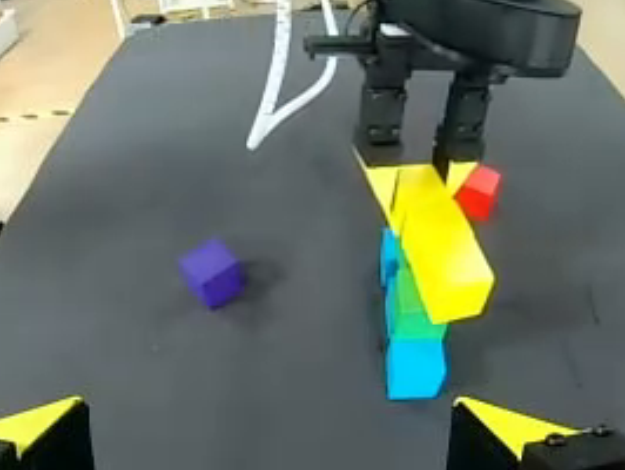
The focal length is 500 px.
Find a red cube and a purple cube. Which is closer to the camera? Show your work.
Red cube: pixel (478, 191), depth ≈ 37.0 cm
Purple cube: pixel (212, 271), depth ≈ 32.9 cm
Comparison: 32.9 < 37.0
Closer to the camera: purple cube
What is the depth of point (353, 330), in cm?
32.3
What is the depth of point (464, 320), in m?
0.319
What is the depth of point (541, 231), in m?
0.368
